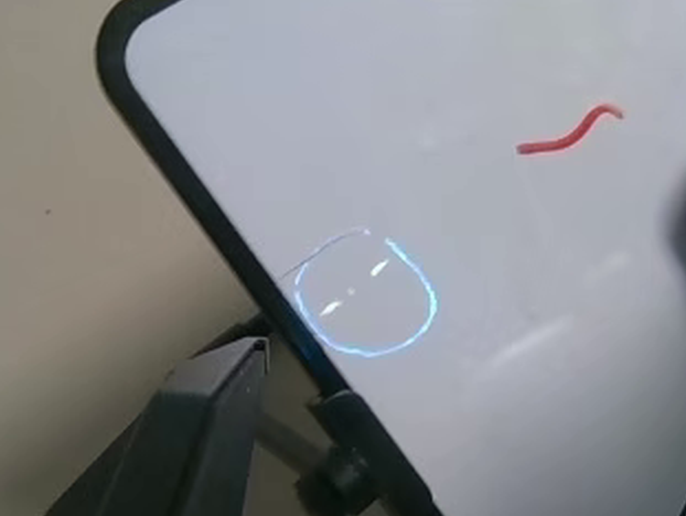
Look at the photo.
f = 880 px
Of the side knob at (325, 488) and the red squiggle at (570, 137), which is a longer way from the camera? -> red squiggle
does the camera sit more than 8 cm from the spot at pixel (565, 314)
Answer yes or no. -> Yes.
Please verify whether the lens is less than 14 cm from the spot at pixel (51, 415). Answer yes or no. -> No.
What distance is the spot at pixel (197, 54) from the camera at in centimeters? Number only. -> 17.0
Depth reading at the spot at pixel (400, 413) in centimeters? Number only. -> 17.6
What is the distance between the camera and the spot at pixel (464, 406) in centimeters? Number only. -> 18.2
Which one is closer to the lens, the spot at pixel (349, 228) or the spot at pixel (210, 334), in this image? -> spot at pixel (349, 228)
